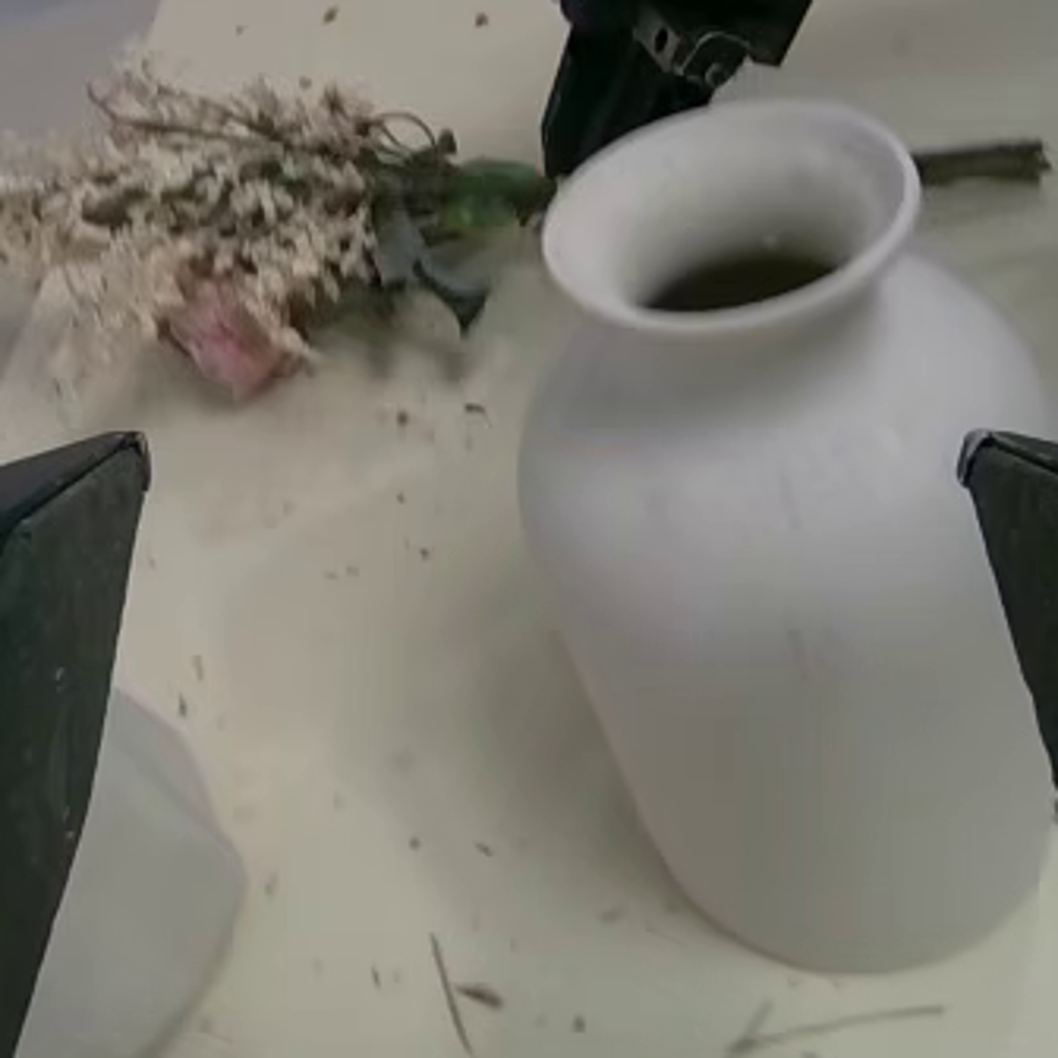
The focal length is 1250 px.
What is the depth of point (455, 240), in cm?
37.7
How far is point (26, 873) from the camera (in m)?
0.075
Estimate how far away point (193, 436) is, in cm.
38.7
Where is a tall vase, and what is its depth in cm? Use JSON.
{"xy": [744, 511], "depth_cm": 17.2}
